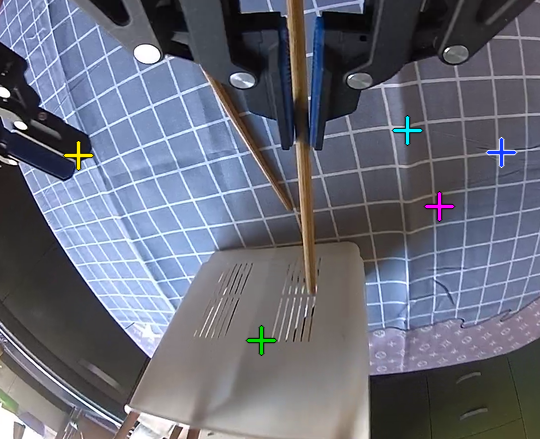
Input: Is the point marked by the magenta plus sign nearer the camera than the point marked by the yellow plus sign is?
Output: no
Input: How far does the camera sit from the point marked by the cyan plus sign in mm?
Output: 177 mm
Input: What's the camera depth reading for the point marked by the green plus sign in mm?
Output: 171 mm
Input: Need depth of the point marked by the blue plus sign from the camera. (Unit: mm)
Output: 165 mm
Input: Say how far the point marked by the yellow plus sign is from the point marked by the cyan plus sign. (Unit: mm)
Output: 205 mm
